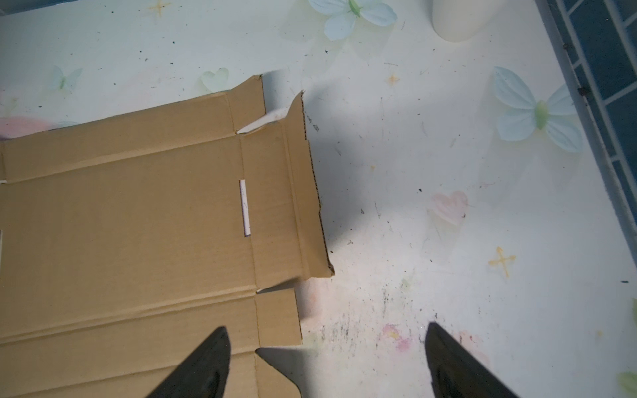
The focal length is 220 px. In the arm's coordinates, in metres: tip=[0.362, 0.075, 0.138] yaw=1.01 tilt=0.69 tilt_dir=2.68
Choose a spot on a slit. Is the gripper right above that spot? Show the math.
Slit: at (242, 183)
Spot straight below the gripper: (333, 291)
Error right in the image ~ -0.101 m
Error up in the image ~ 0.106 m
Image right, in the arm's axes = (cos(yaw), sin(yaw)) = (cos(1.01), sin(1.01)) = (0.532, 0.847)
Image up, in the arm's axes = (-sin(yaw), cos(yaw)) = (-0.847, 0.532)
Move = error right * image right + error up * image up = -0.101 * (0.532, 0.847) + 0.106 * (-0.847, 0.532) = (-0.144, -0.029) m
New position = tip + move = (0.362, 0.075) + (-0.144, -0.029) = (0.218, 0.046) m
Distance to move = sqrt((-0.144)**2 + (-0.029)**2) = 0.147 m
Lined up (within 0.02 m)? 0.147 >= 0.02, so no
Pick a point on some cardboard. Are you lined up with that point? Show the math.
Cardboard: at (131, 263)
Spot straight below the gripper: (333, 291)
Error right in the image ~ -0.214 m
Error up in the image ~ 0.024 m
Image right, in the arm's axes = (cos(yaw), sin(yaw)) = (cos(1.01), sin(1.01)) = (0.532, 0.847)
Image up, in the arm's axes = (-sin(yaw), cos(yaw)) = (-0.847, 0.532)
Move = error right * image right + error up * image up = -0.214 * (0.532, 0.847) + 0.024 * (-0.847, 0.532) = (-0.134, -0.168) m
New position = tip + move = (0.362, 0.075) + (-0.134, -0.168) = (0.228, -0.093) m
Distance to move = sqrt((-0.134)**2 + (-0.168)**2) = 0.215 m
Lined up (within 0.02 m)? 0.215 >= 0.02, so no
